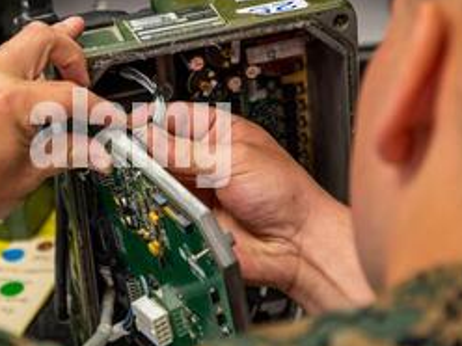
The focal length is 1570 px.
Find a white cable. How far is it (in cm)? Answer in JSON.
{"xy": [101, 332], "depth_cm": 115.0}
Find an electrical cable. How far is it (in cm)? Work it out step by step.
Pixel: (149, 90)
Endpoints: (131, 67), (164, 119)
Span in pixels = sqrt((164 - 131)**2 + (119 - 67)**2) = 62 px
True span ~ 4.4 cm
Distance = focal length * true span / span in pixels = 1570 * 4.4 / 62 = 111.4 cm
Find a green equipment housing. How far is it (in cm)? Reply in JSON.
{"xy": [163, 218], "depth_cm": 106.3}
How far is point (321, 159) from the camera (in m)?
1.20
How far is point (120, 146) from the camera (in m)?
1.06
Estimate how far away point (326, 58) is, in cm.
115.0
